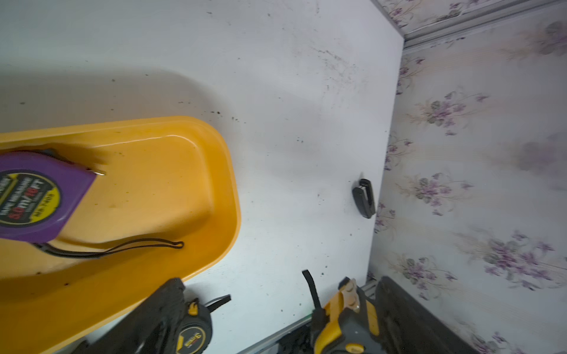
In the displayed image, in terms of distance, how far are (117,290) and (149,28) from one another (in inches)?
10.74

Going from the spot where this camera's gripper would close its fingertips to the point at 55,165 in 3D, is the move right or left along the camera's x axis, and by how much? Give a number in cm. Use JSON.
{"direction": "left", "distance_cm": 19.5}

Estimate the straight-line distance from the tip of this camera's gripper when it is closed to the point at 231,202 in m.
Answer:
0.169

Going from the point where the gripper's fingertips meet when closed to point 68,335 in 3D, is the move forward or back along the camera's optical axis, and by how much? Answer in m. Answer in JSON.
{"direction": "forward", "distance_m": 0.078}

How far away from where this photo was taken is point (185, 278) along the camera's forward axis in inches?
9.01

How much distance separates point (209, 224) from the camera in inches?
11.39

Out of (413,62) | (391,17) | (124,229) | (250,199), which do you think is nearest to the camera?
(124,229)

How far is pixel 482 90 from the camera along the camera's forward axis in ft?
1.657

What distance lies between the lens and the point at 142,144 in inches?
9.14

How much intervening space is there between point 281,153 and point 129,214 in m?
0.233

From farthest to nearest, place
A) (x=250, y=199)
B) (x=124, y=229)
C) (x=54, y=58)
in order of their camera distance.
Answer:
(x=250, y=199) > (x=124, y=229) > (x=54, y=58)

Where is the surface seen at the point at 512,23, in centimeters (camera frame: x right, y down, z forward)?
(55.2, -33.6, 47.0)

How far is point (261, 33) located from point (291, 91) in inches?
3.69

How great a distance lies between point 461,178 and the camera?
0.529 m

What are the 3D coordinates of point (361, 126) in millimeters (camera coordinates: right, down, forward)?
(206, -115, 502)

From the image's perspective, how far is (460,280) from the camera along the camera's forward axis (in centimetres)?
52.2

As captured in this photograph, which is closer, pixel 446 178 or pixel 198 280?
pixel 198 280

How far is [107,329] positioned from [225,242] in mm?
163

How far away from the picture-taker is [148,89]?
0.230m

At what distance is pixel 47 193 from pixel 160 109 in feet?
0.414

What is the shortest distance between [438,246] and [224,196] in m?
0.623

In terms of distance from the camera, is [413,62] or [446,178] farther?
[413,62]

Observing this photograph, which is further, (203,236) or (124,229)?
(203,236)

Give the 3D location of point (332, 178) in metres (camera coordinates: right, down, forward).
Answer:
(0.120, 0.008, 0.458)

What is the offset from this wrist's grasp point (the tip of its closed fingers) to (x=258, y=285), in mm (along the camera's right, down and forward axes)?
(-40, 142, 274)

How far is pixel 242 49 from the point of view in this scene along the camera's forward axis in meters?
0.291

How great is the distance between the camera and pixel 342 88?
44.0 centimetres
